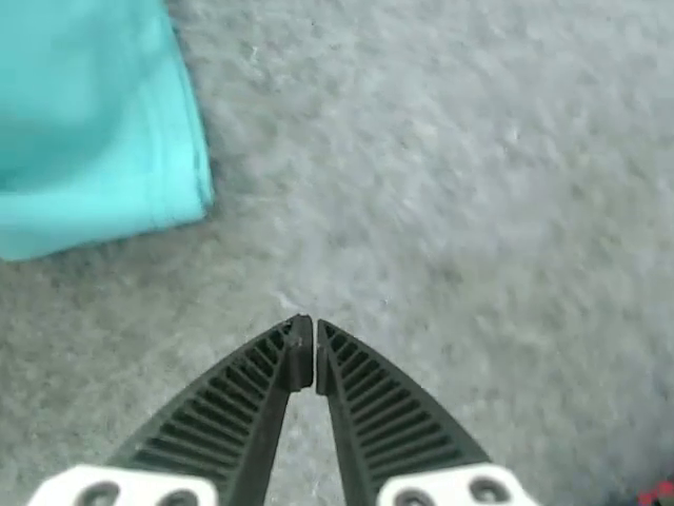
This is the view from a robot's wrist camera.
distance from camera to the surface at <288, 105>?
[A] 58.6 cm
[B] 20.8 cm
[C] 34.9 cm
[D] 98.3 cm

B

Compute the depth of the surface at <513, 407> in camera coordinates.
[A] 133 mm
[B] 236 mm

B

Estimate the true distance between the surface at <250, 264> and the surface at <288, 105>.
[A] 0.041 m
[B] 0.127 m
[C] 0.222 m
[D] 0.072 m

D

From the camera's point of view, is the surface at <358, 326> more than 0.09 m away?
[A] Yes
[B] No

A

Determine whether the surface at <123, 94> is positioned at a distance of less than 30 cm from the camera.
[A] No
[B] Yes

B

